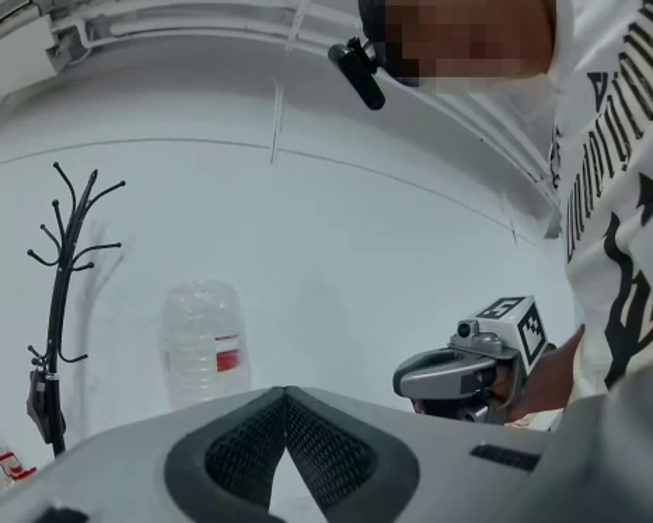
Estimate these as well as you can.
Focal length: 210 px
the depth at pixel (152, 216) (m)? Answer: 0.751
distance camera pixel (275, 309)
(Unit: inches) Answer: 33.7
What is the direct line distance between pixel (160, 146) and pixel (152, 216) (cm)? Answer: 44.3
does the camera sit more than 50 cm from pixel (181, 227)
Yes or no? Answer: Yes
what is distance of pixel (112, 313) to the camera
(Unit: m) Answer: 0.580
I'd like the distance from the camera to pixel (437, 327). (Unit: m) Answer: 1.183
